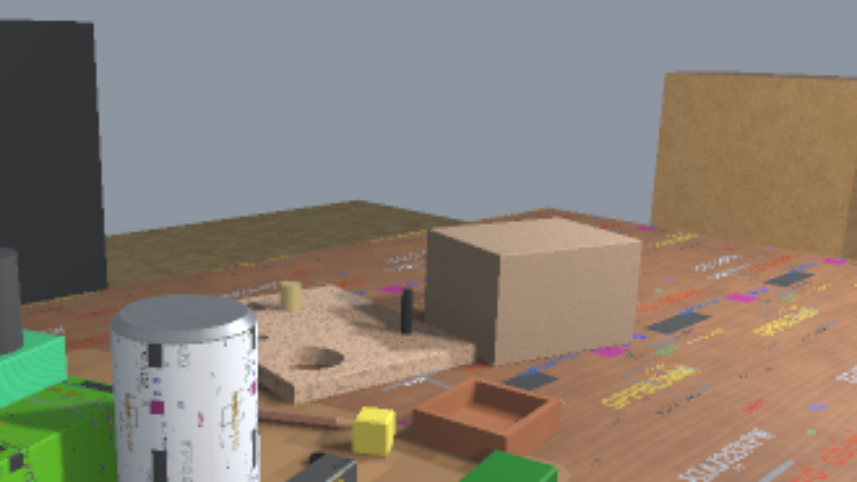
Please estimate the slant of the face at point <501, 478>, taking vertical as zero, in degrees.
90 degrees.

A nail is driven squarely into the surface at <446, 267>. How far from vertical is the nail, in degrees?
90 degrees.

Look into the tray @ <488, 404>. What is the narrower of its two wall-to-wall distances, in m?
0.055 metres.

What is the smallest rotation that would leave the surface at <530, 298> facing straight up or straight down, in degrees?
90 degrees.

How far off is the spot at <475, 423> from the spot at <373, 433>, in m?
0.062 metres.

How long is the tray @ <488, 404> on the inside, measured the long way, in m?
0.062 metres.

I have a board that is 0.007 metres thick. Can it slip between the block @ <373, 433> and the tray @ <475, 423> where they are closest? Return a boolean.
True

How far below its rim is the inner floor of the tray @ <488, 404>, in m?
0.015 metres.

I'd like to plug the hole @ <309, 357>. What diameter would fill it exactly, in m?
0.051 metres.

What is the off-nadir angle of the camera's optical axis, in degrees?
78 degrees.

